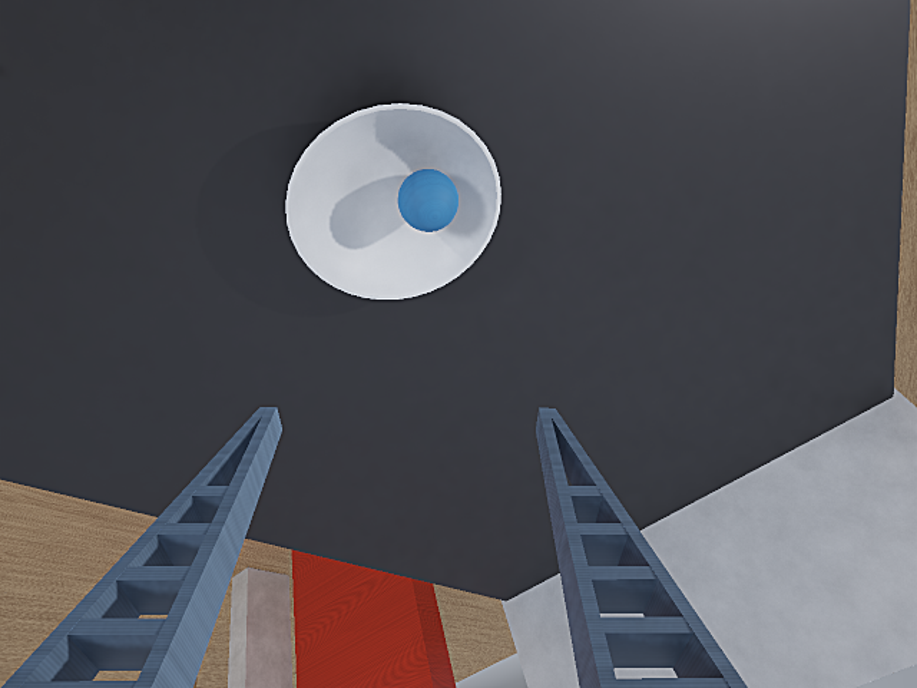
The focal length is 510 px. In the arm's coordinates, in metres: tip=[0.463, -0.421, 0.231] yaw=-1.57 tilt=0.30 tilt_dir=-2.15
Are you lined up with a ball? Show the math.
Ball: pixel (427, 199)
Where the gripper would land: (323, 71)
Error right in the picture ≈ 0.053 m
Error up in the picture ≈ -0.068 m
Picture right, in the arm's axes = (cos(yaw), sin(yaw)) = (cos(-1.57), sin(-1.57)) = (0.001, -1.000)
Picture up, in the arm's axes = (-sin(yaw), cos(yaw)) = (1.000, 0.001)
Move = error right · picture right + error up · picture up = 0.053 · (0.001, -1.000) + (-0.068) · (1.000, 0.001) = (-0.068, -0.053) m
Target = tip + move = (0.463, -0.421) + (-0.068, -0.053) = (0.395, -0.474) m
Distance to move = √((-0.068)² + (-0.053)²) = 0.086 m
Lined up (within 0.02 m)? 0.086 ≥ 0.02, so no
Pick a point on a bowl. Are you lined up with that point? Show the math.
Bowl: pixel (363, 205)
Where the gripper would land: (323, 71)
Error right in the picture ≈ 0.013 m
Error up in the picture ≈ -0.090 m
Picture right, in the arm's axes = (cos(yaw), sin(yaw)) = (cos(-1.57), sin(-1.57)) = (0.001, -1.000)
Picture up, in the arm's axes = (-sin(yaw), cos(yaw)) = (1.000, 0.001)
Move = error right · picture right + error up · picture up = 0.013 · (0.001, -1.000) + (-0.090) · (1.000, 0.001) = (-0.090, -0.013) m
Target = tip + move = (0.463, -0.421) + (-0.090, -0.013) = (0.373, -0.434) m
Distance to move = √((-0.090)² + (-0.013)²) = 0.091 m
Lined up (within 0.02 m)? 0.091 ≥ 0.02, so no
